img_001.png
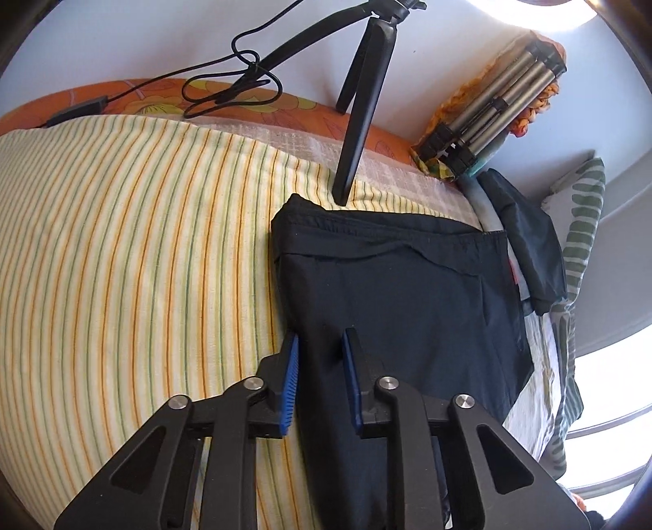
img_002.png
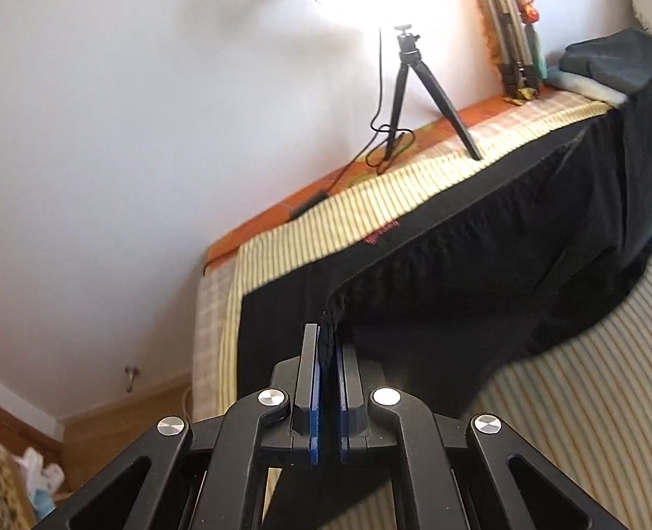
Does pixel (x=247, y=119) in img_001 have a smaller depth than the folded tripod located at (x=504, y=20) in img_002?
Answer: yes
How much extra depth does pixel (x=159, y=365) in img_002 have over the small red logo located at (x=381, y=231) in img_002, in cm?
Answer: 38.6 cm
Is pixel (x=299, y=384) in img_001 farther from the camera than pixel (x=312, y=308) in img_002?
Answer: no
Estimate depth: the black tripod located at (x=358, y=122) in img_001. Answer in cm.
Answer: 15.6 cm
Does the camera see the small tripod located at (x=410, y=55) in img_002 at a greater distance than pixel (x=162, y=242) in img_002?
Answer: no
